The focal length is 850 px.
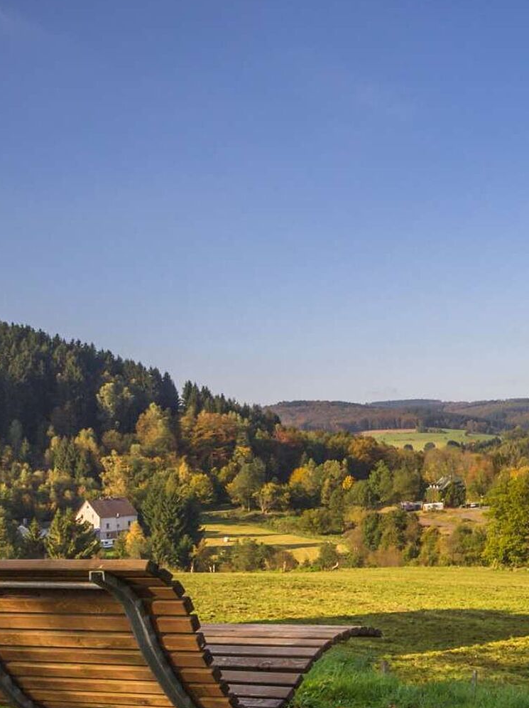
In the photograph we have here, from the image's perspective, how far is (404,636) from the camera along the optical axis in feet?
71.9

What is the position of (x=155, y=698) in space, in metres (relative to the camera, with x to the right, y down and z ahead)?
(-0.50, 1.58, 3.80)

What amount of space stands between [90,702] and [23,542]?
2755 inches

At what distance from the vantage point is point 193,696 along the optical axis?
12.4 feet

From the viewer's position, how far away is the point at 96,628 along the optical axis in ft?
11.9

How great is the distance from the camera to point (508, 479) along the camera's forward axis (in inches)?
2600

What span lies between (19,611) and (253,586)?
32.9 meters

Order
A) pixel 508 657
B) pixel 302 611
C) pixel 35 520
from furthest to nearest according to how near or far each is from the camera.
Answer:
pixel 35 520
pixel 302 611
pixel 508 657

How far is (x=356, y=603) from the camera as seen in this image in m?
29.4

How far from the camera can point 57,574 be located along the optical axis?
11.4ft

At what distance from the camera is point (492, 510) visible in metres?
63.3

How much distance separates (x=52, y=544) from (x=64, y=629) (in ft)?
222

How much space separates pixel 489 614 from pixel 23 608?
84.7 ft

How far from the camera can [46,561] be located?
11.9 ft

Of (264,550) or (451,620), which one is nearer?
(451,620)

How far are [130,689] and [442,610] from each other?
26.6m

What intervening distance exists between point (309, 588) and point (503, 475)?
42661mm

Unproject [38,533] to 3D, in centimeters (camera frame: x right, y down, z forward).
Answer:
(-1866, 1493, 6932)

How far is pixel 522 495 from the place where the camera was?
202ft

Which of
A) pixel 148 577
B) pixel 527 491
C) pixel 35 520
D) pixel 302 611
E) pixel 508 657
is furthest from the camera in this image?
pixel 35 520

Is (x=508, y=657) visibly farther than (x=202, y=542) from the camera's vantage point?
No

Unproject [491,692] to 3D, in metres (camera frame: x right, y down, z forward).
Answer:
(2.01, 3.01, 7.33)
